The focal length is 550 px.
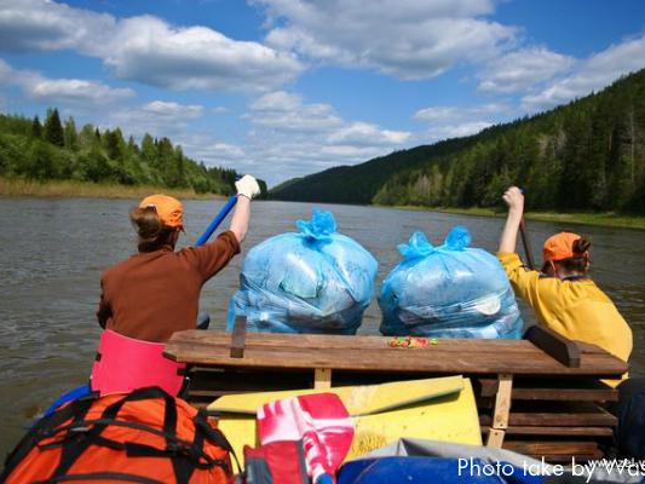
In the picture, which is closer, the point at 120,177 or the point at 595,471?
the point at 595,471

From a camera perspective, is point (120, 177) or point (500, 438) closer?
point (500, 438)

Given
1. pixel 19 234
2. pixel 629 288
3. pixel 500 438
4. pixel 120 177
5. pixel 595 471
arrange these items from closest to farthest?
1. pixel 595 471
2. pixel 500 438
3. pixel 629 288
4. pixel 19 234
5. pixel 120 177

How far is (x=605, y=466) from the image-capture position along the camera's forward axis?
2.36 m

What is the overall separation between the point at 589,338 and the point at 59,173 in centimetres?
6953

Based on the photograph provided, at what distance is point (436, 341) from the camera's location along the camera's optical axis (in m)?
3.10

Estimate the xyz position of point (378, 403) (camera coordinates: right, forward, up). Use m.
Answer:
(0.26, 2.62, -0.76)

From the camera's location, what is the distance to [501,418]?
2804 mm

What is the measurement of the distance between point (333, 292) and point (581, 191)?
6958 centimetres

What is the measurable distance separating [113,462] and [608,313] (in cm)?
287

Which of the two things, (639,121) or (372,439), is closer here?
(372,439)

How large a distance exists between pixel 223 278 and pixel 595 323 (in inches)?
382

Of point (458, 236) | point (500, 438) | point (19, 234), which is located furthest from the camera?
point (19, 234)

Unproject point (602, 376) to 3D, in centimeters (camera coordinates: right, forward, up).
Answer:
(140, 275, -68)

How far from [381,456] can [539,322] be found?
1.93 m

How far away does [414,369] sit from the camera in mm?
2663

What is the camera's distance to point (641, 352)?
23.8 feet

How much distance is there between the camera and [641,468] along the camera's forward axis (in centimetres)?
249

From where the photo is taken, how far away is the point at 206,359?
2.64 metres

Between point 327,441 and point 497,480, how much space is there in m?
0.76

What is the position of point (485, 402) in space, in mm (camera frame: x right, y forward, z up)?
(868, 2926, -852)

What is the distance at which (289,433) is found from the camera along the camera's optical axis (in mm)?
2456

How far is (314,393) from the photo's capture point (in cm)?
271
